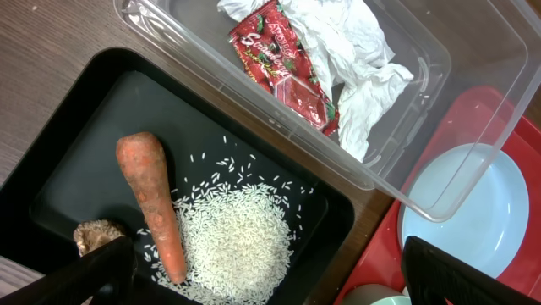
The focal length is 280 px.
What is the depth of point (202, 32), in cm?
25.7
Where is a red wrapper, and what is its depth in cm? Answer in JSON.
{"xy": [265, 41], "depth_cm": 25.4}
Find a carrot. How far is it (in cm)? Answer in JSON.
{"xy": [139, 149], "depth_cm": 22.5}
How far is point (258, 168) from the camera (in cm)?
28.3
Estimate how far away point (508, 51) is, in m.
0.245
